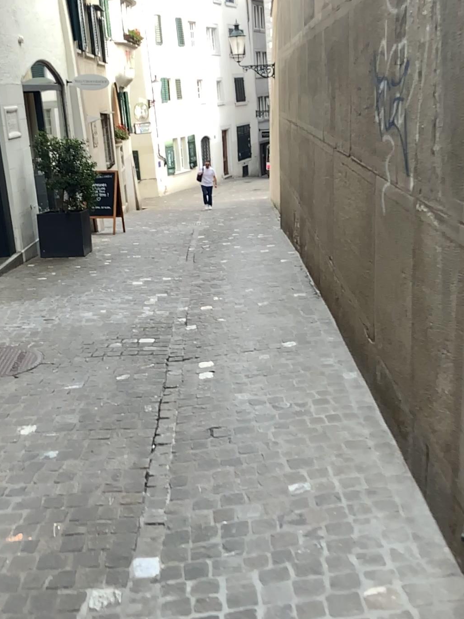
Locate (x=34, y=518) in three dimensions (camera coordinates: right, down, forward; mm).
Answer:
(-787, 831, 2921)

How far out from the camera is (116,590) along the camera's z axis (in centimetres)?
246

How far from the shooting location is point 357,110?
387 centimetres

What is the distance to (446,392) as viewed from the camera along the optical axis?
232cm

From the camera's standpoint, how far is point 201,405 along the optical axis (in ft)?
13.0

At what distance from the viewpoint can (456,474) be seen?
230 cm

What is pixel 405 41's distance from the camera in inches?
107

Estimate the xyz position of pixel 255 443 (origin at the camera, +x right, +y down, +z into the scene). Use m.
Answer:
(0.11, 0.64, 3.47)

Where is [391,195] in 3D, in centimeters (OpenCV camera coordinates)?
(70, -50, 314)

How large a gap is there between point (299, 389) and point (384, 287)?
968mm

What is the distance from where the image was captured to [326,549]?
257 cm

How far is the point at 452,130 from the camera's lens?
2.19 m

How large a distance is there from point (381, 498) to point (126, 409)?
163 cm

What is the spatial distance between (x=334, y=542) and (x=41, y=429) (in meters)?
1.78

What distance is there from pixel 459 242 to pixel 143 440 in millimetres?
1975

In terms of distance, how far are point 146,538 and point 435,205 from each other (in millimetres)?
1609

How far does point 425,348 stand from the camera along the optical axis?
8.70ft
